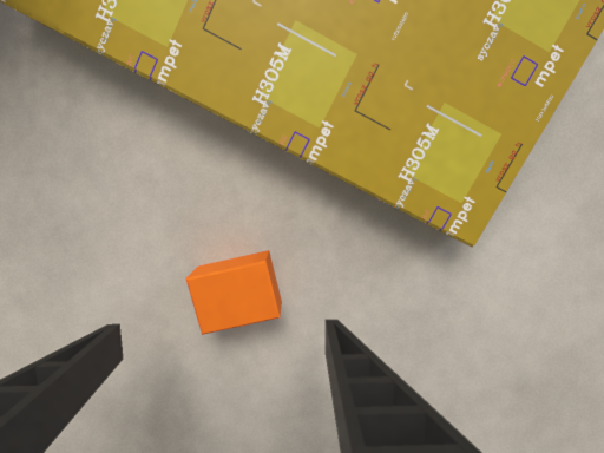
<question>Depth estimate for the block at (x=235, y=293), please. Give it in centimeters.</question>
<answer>Looks like 14.1 cm.</answer>
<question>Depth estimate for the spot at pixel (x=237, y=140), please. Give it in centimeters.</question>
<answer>Looks like 15.1 cm.</answer>
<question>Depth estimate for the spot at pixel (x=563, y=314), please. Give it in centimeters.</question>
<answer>Looks like 16.3 cm.</answer>
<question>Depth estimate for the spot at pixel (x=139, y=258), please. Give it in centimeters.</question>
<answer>Looks like 15.8 cm.</answer>
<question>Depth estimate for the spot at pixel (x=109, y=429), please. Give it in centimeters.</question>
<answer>Looks like 17.0 cm.</answer>
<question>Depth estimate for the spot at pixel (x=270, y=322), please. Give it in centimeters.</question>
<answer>Looks like 16.3 cm.</answer>
